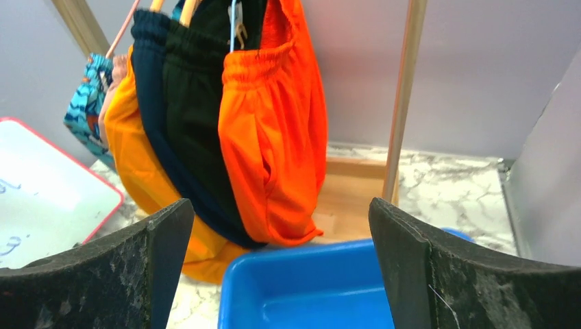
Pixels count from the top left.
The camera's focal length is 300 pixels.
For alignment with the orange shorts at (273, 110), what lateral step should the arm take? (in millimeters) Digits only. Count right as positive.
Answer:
-19
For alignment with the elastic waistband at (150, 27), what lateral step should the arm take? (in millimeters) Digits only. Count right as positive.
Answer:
-142
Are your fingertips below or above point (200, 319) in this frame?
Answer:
above
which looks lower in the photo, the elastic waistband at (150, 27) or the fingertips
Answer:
the fingertips
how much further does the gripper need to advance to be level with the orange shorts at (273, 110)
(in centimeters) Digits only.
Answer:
22.0
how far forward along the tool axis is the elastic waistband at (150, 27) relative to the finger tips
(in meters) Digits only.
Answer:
0.226
